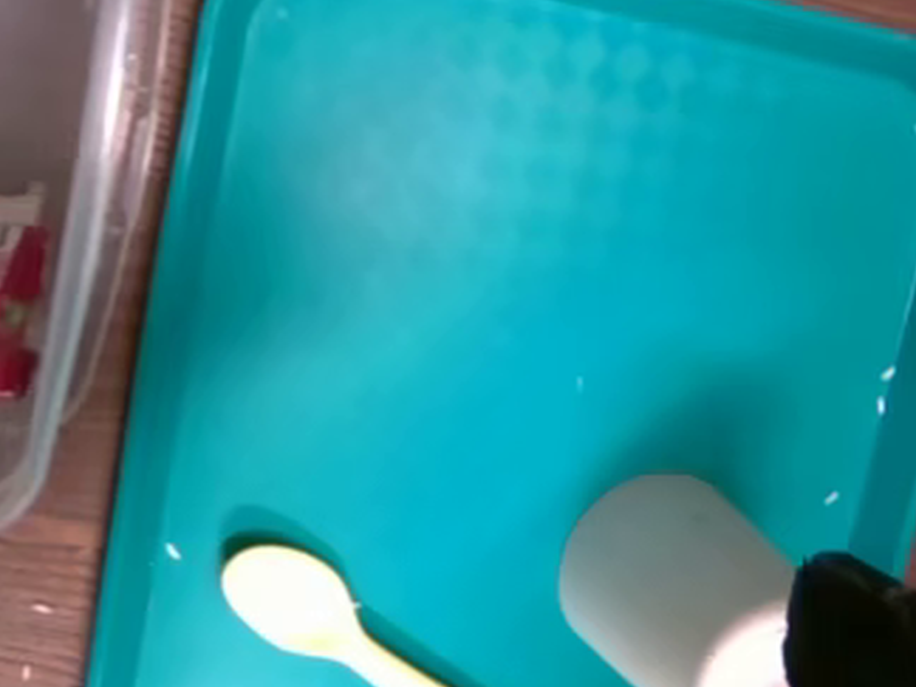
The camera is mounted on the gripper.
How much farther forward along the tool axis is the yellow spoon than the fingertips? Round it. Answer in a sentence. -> The forward distance from the fingertips along the gripper's pointing direction to the yellow spoon is 0.17 metres.
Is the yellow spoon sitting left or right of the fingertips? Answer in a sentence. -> In the photo, the yellow spoon is found to the left of the gripper.
